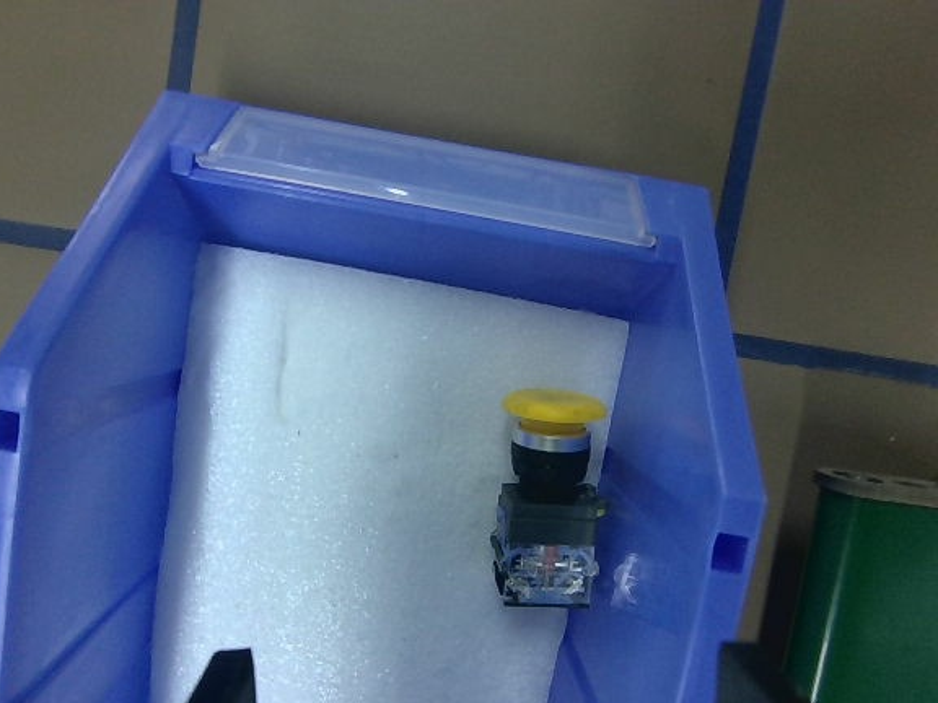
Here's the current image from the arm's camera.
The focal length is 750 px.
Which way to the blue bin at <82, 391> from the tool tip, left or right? Left
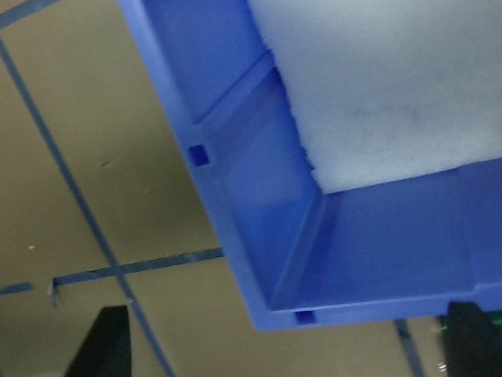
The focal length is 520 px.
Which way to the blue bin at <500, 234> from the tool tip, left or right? Right
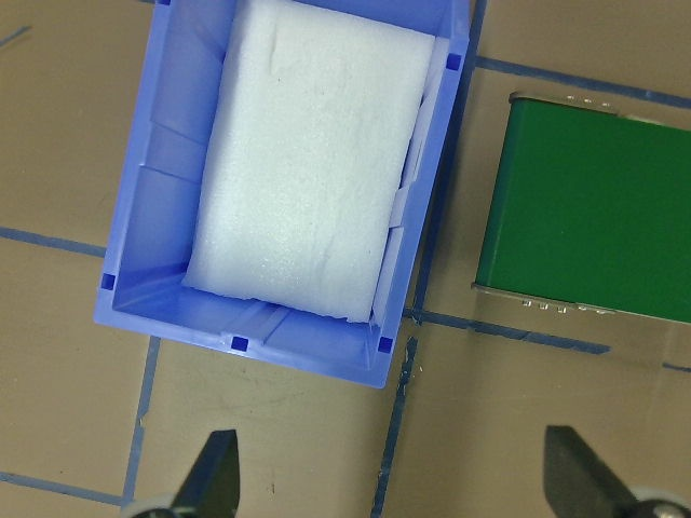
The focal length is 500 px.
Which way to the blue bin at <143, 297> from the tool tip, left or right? Left
